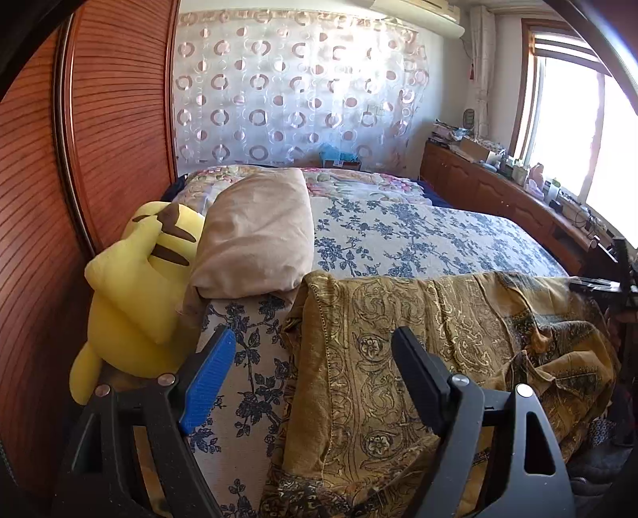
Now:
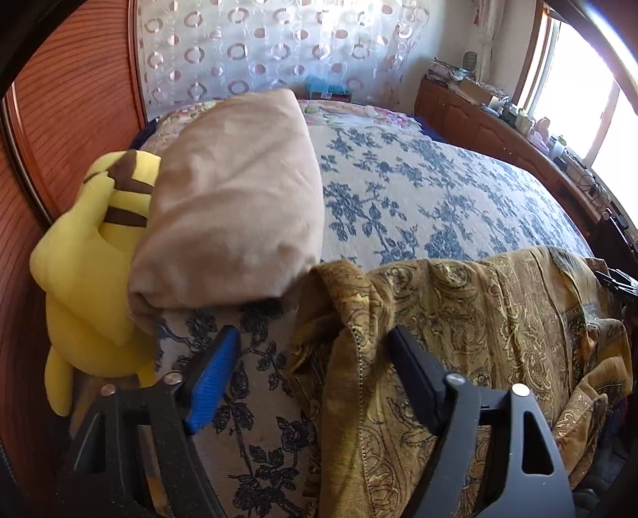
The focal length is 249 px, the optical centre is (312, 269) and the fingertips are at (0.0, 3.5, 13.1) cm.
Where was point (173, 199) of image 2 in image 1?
[221, 238]
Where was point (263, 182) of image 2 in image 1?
[277, 232]
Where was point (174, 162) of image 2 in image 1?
[219, 217]
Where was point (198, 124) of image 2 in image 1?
[233, 192]
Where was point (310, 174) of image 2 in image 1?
[306, 230]
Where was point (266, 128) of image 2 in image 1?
[281, 199]
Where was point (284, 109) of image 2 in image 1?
[293, 185]
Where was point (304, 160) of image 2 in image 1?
[303, 221]
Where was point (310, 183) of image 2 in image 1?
[305, 235]
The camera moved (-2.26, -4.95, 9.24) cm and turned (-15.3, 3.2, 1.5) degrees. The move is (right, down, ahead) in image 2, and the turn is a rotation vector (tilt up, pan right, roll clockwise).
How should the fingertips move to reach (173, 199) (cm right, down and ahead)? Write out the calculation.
Same point in image 1: (221, 238)
Lens distortion: too large to triangulate
Depth by eye ≈ 13.7 cm
Right of the camera ≈ -9.0 cm
Down from the camera ≈ -4.5 cm
Offset = (right, down, depth) − fingertips = (-9.0, -4.5, 13.7) − (0.0, 3.5, 13.1) = (-9.0, -8.0, 0.6) cm
Between the fingers? no
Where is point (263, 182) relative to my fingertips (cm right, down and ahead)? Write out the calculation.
Same point in image 1: (277, 232)
Lens distortion: too large to triangulate
Depth by eye ≈ 13.9 cm
Right of the camera ≈ -2.9 cm
Down from the camera ≈ -5.2 cm
Offset = (right, down, depth) − fingertips = (-2.9, -5.2, 13.9) − (0.0, 3.5, 13.1) = (-2.9, -8.7, 0.8) cm
Between the fingers? no
